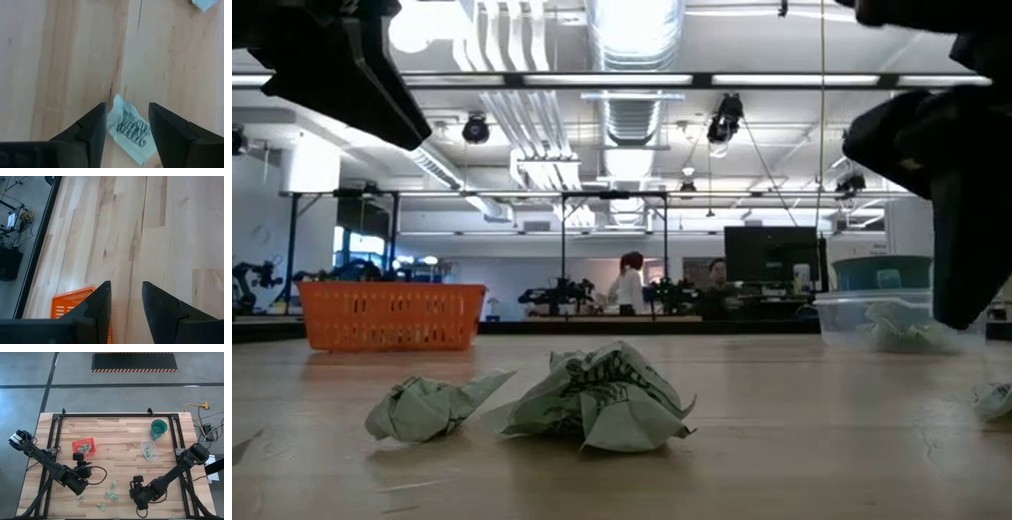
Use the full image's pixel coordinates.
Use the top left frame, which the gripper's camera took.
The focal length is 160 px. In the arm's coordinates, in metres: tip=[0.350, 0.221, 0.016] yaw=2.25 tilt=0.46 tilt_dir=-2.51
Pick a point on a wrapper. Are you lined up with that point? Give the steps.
Wrapper: pixel (130, 128)
Where the gripper would land: (128, 109)
Offset right in the picture ≈ 0.002 m
Offset up in the picture ≈ -0.015 m
Picture right, in the arm's axes = (cos(yaw), sin(yaw)) = (cos(2.25), sin(2.25)) = (-0.628, 0.778)
Picture up, in the arm's axes = (-sin(yaw), cos(yaw)) = (-0.778, -0.628)
Move = offset right × picture right + offset up × picture up = 0.002 × (-0.628, 0.778) + (-0.015) × (-0.778, -0.628) = (0.010, 0.011) m
New position = tip + move = (0.350, 0.221) + (0.010, 0.011) = (0.360, 0.232) m
Distance to move = √(0.010² + 0.011²) = 0.015 m
Lined up (within 0.02 m)? 0.015 < 0.02, so yes
